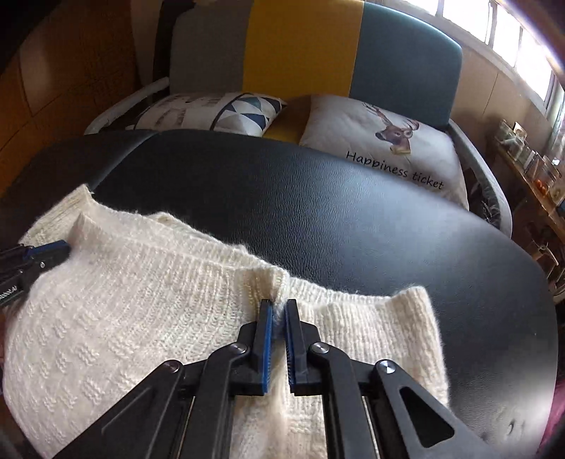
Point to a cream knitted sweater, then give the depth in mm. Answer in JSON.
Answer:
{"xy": [123, 299], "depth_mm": 113}

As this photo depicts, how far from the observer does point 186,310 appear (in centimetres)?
11.1

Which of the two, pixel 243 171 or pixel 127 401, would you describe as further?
pixel 243 171

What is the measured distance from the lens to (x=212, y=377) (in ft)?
0.197

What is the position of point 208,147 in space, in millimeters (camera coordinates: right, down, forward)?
(-85, -122, 240)

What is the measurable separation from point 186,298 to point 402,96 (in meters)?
0.794

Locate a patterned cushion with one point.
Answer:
[211, 112]

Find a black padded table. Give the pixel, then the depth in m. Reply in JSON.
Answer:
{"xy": [353, 218], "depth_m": 0.178}

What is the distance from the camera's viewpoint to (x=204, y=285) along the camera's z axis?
119 mm

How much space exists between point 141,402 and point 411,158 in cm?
58.3

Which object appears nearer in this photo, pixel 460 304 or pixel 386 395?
pixel 386 395

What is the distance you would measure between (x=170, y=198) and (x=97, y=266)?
99mm

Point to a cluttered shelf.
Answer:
(530, 159)

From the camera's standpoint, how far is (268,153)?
22.9cm

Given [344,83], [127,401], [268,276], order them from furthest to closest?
[344,83]
[268,276]
[127,401]

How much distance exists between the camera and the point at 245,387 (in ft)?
0.203

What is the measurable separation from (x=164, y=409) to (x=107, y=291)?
11.3cm

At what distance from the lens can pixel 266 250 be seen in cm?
16.2

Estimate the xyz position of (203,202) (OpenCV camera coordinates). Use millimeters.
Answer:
(-68, -41, 190)

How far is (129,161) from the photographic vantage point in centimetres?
24.1

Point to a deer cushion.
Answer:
(381, 140)

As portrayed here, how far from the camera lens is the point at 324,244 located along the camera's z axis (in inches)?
6.46
